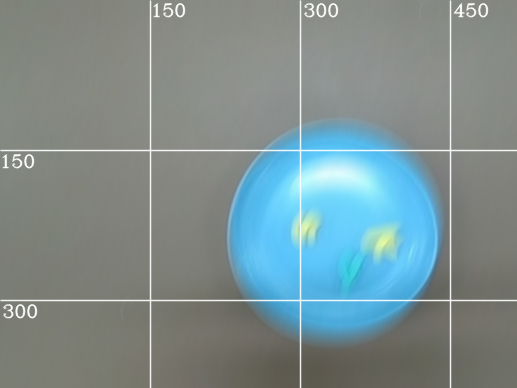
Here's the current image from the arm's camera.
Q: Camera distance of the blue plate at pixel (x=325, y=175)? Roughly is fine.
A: 21 inches
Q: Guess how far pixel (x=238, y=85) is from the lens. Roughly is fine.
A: 22 inches
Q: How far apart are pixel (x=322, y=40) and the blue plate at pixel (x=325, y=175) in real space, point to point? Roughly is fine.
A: 5 inches
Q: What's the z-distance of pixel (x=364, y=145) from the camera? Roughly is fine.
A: 21 inches
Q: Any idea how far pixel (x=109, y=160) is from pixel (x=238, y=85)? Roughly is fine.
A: 6 inches
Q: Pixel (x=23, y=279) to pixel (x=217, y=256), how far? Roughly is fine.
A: 8 inches
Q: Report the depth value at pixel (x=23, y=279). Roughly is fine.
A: 23 inches
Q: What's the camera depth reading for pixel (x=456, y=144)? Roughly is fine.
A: 21 inches
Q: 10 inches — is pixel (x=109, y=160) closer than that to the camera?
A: Nope
